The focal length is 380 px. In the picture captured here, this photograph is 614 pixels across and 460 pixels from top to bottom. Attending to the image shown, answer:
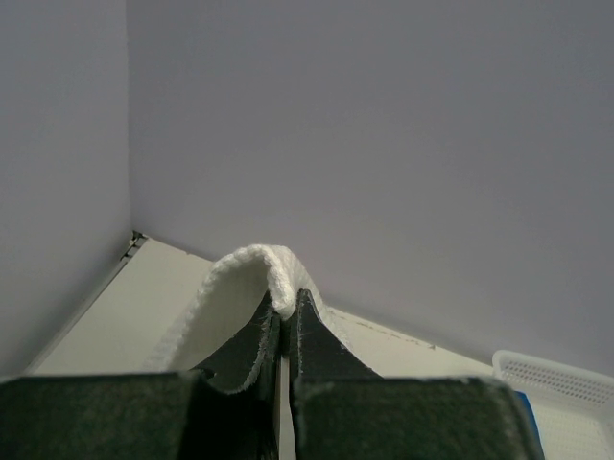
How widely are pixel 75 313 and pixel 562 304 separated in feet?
2.864

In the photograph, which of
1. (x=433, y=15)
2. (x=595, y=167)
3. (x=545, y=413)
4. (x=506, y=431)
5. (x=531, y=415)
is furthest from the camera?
(x=545, y=413)

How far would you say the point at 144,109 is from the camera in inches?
24.00

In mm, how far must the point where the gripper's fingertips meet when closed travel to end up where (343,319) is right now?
662

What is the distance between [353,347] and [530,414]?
14.04 inches

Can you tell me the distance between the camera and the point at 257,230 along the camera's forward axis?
724mm

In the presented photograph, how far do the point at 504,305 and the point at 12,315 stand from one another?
2.695ft

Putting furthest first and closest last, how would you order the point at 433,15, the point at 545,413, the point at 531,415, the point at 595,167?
the point at 545,413, the point at 531,415, the point at 595,167, the point at 433,15

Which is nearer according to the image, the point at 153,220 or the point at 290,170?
the point at 290,170

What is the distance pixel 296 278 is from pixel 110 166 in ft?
1.993

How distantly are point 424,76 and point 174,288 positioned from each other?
0.572m

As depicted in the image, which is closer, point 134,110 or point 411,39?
point 411,39

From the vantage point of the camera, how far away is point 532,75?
465mm

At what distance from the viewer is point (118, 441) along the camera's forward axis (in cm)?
3.0

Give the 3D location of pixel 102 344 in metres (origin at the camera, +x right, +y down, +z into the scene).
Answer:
(-0.347, 0.184, 0.610)

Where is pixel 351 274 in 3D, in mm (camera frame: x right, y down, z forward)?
(76, 83, 748)

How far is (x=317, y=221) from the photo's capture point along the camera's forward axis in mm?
683

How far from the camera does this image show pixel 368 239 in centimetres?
68.3

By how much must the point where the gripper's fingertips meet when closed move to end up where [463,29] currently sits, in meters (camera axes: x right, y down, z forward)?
(0.191, -0.272, 0.301)

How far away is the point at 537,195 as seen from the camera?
0.564 meters

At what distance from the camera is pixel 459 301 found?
734 millimetres

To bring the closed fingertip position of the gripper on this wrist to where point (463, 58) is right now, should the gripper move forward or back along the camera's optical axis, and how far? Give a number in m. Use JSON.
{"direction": "forward", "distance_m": 0.321}

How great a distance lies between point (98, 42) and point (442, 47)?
0.449 m

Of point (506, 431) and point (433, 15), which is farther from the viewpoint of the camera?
point (433, 15)

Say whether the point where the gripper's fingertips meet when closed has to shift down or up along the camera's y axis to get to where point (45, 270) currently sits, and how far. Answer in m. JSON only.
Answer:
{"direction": "down", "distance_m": 0.033}

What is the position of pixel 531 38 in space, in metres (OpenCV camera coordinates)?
(0.261, -0.232, 0.441)

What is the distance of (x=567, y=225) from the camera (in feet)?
1.923
